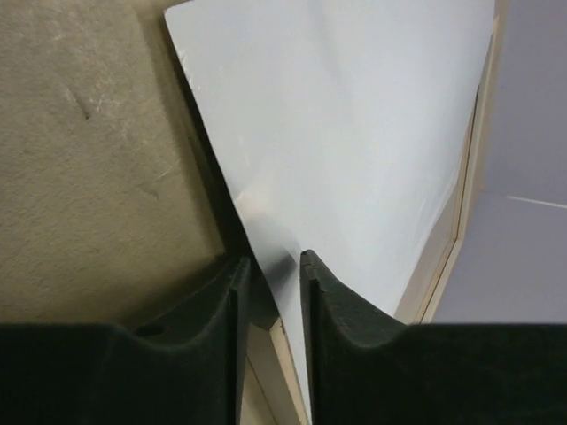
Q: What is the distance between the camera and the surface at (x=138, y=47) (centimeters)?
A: 9.8 cm
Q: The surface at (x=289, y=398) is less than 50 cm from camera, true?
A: yes
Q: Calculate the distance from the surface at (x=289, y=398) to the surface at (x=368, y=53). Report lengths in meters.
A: 0.182 m
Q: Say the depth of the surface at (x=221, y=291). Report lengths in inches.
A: 3.9 in
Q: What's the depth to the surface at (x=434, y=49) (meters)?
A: 0.298 m
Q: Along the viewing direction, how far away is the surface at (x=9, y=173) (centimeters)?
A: 8.1 cm
